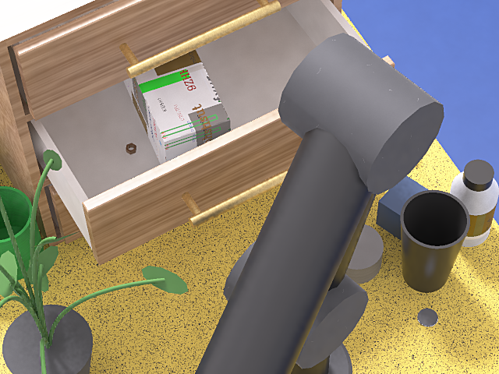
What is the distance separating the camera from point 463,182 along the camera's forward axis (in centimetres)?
135.1

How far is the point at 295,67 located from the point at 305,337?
45.5 centimetres

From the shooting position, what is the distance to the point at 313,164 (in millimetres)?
1004

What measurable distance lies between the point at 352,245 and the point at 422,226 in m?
0.279

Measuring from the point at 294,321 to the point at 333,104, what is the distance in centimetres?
16.3

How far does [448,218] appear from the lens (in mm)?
1350

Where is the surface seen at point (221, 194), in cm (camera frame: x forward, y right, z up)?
(129.2, -2.6, -0.7)

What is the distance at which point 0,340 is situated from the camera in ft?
4.477

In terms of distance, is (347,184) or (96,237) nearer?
(347,184)

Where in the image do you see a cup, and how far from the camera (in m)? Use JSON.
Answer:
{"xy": [433, 228], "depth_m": 1.373}

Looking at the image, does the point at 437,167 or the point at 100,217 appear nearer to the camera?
the point at 100,217

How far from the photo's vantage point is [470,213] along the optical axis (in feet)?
4.472

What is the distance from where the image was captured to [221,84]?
4.548 feet

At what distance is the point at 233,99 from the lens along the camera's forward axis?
54.16 inches

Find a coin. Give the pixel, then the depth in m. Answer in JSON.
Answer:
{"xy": [427, 317], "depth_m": 1.369}

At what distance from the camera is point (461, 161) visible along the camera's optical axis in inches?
96.20

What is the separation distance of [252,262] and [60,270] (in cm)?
44.9

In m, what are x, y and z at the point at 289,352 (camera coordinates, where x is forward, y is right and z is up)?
(0.996, 0.030, -0.122)

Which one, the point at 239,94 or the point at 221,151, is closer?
the point at 221,151
